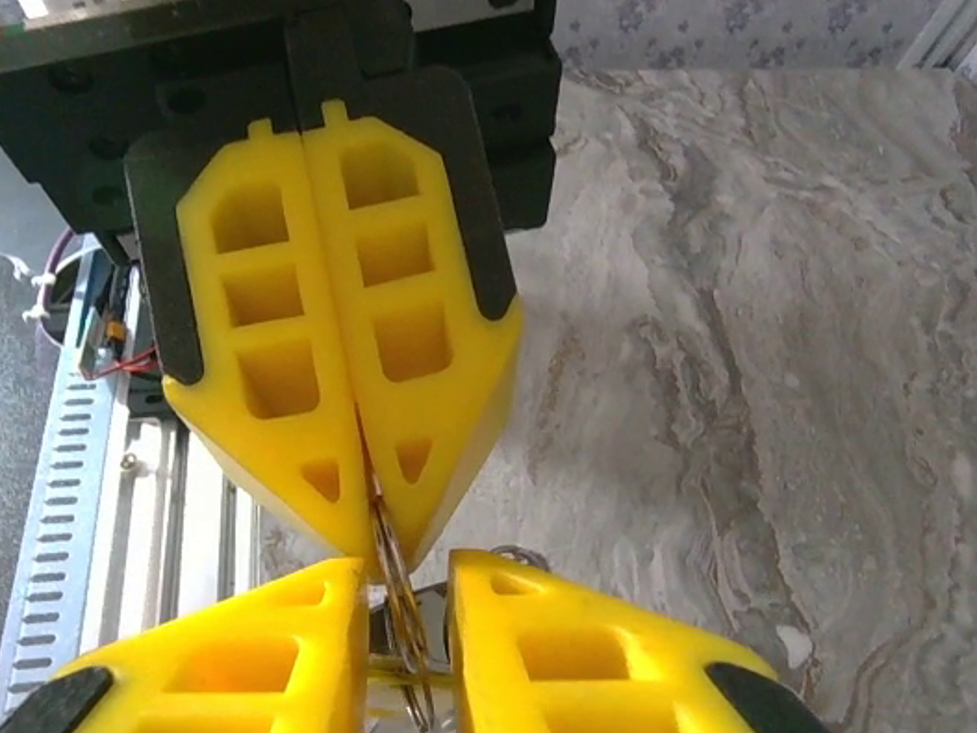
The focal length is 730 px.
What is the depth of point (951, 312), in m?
0.544
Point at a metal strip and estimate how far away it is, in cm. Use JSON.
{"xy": [47, 609], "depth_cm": 38.3}
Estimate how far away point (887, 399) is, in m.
0.493
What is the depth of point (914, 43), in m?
0.788
